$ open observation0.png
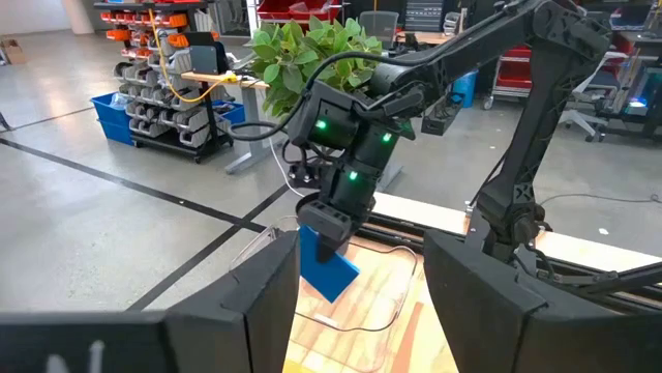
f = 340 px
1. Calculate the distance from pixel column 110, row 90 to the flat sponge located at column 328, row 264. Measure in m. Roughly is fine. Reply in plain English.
That's roughly 5.5 meters.
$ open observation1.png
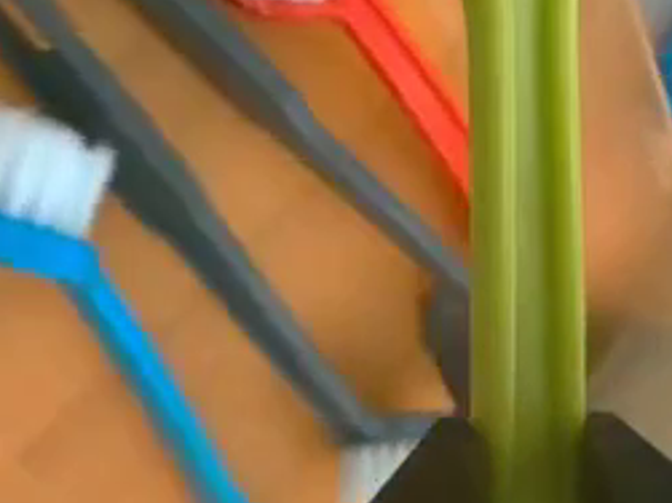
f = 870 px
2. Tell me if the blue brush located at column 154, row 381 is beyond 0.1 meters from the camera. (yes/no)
Yes.
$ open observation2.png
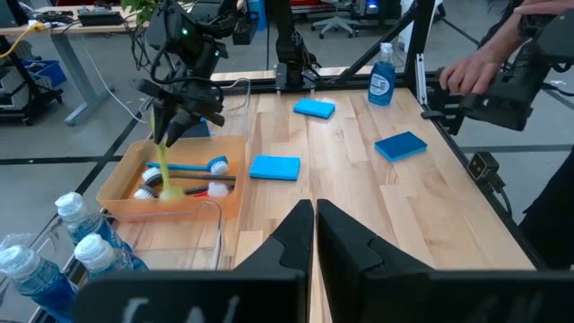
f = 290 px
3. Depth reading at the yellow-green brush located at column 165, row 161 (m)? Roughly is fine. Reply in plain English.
Roughly 0.6 meters.
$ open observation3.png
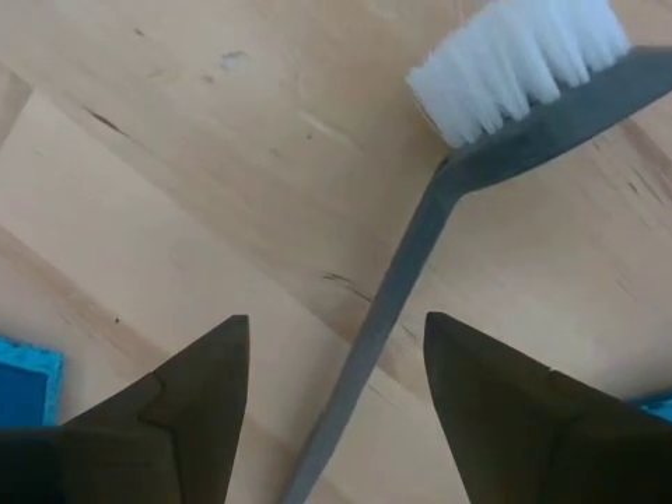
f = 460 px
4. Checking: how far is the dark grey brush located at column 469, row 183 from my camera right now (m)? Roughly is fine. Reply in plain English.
Depth: 0.1 meters.
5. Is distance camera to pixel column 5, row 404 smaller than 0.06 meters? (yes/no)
No.
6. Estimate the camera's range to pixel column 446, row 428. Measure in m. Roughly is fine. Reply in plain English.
About 0.1 meters.
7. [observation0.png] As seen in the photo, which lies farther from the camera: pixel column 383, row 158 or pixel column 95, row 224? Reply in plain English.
Pixel column 95, row 224 is the farther one.
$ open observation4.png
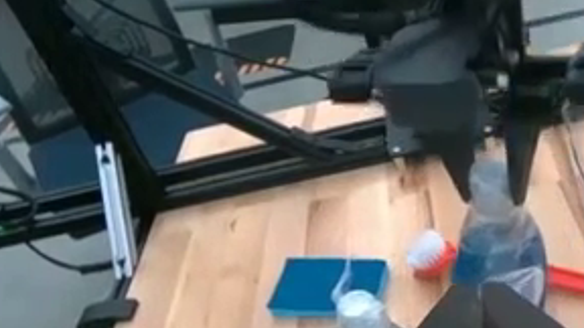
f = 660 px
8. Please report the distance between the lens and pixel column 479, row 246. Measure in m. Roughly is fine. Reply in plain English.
0.4 meters, roughly.
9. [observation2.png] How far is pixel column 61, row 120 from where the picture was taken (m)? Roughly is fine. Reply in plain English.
About 2.6 meters from the camera.
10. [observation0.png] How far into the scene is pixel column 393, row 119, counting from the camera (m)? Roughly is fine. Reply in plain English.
0.4 meters.
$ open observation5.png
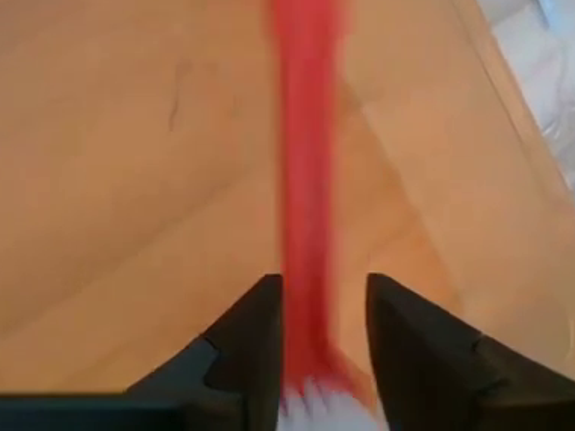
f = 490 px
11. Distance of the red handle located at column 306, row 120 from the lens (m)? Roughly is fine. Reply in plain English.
Estimated at 0.2 meters.
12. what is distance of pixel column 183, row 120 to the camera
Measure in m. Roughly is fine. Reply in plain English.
Its depth is about 0.2 meters.
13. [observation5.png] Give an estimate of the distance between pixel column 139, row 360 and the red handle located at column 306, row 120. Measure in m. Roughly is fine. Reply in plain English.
My estimate is 0.1 meters.
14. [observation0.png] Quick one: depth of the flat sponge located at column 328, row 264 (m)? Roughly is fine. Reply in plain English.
It's 0.5 meters away.
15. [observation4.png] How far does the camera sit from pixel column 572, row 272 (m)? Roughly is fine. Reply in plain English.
0.5 meters or so.
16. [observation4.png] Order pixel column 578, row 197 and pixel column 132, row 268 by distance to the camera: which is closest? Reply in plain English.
Pixel column 578, row 197 is nearer the lens.
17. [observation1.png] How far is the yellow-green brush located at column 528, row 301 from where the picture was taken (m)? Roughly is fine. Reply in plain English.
Depth: 0.1 meters.
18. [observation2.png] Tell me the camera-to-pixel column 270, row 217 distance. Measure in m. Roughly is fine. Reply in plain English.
About 0.5 meters from the camera.
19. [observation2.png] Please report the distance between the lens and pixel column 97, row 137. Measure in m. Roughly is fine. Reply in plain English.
It's 2.4 meters away.
